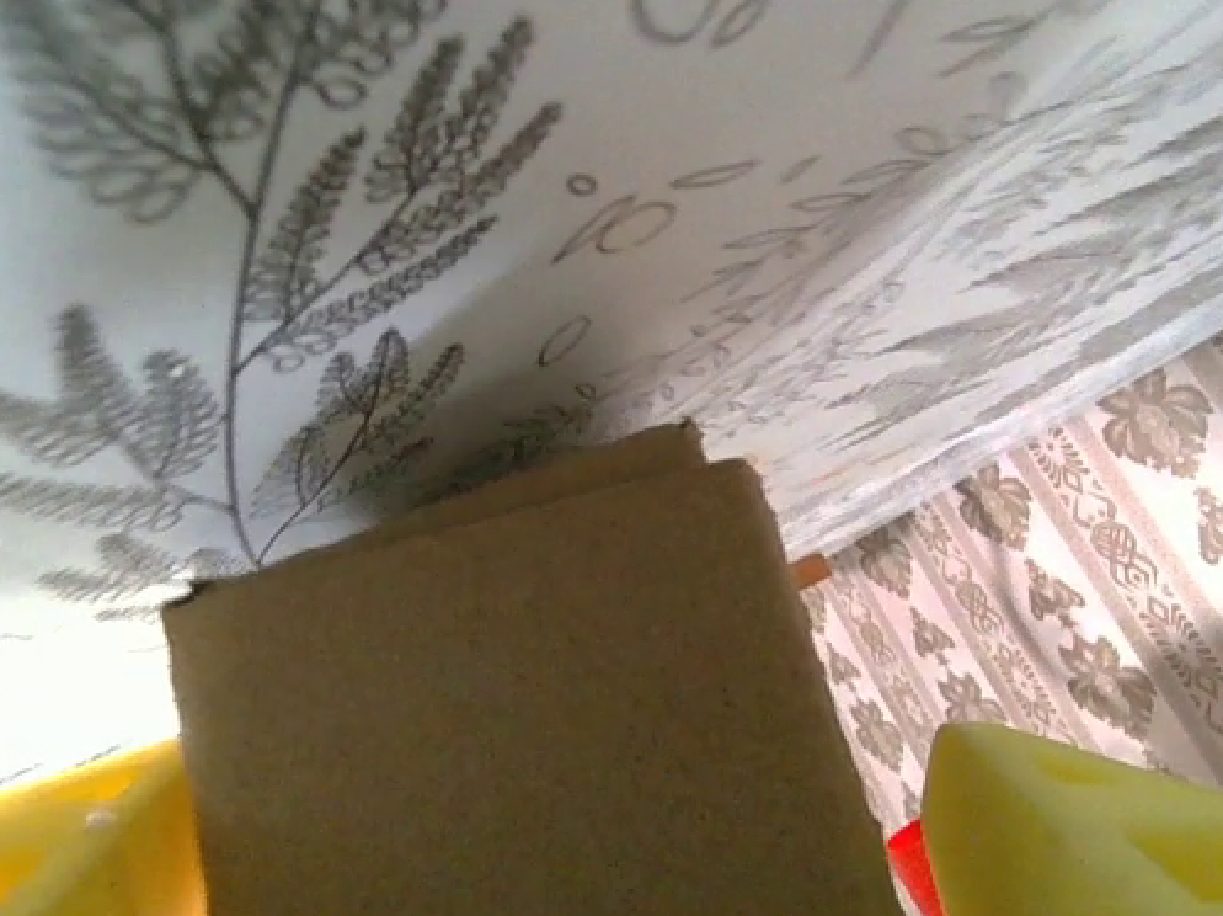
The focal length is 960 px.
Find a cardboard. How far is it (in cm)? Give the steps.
Position in the image: (520, 764)
Edges: (199, 815), (834, 716)
Size in pixels = √((834 − 199)² + (815 − 716)²) = 643 px
Actual size ≈ 5.0 cm
Distance = focal length × actual size ÷ size in pixels = 960 × 5.0 ÷ 643 = 7.5 cm
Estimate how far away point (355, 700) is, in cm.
7.4
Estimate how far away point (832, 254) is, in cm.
9.4
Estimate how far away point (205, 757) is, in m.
0.075
